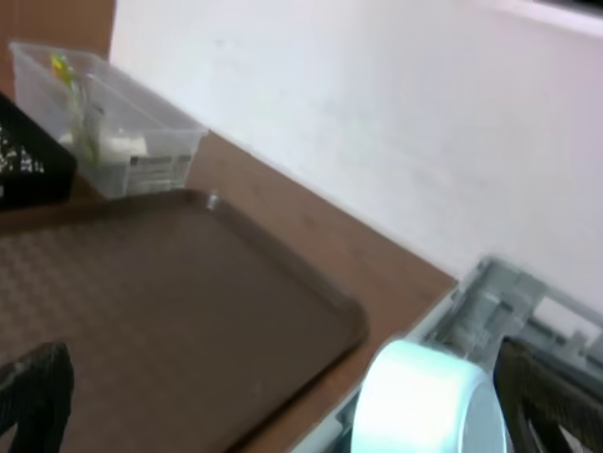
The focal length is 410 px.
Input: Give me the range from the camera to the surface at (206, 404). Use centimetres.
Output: Roughly 29.5 cm.
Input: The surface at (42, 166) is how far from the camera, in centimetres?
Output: 48.8 cm, roughly.
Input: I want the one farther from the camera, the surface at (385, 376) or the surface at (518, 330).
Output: I'd go with the surface at (518, 330).
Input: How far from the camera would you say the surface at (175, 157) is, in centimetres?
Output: Depth: 50.3 cm.
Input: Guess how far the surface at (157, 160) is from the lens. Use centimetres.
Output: About 48.3 cm.
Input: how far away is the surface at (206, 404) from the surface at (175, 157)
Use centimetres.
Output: Looks like 31.2 cm.
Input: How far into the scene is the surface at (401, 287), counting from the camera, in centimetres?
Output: 54.4 cm.
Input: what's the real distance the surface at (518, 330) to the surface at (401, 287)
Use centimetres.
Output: 14.2 cm
